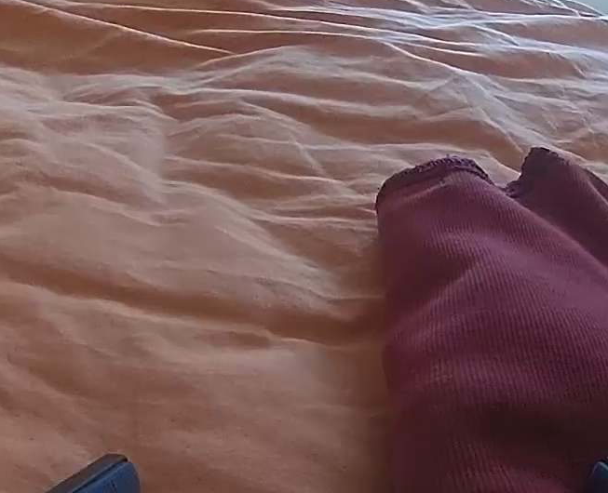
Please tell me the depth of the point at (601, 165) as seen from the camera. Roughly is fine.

39 cm.

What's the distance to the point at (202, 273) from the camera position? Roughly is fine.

22 cm.

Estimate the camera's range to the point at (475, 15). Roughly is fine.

63 cm.

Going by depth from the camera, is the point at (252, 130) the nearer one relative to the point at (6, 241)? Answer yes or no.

No.

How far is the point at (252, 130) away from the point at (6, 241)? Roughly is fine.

14 cm.

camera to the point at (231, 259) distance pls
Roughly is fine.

23 cm.

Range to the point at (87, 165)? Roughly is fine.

27 cm.

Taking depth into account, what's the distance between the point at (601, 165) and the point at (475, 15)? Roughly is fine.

30 cm.

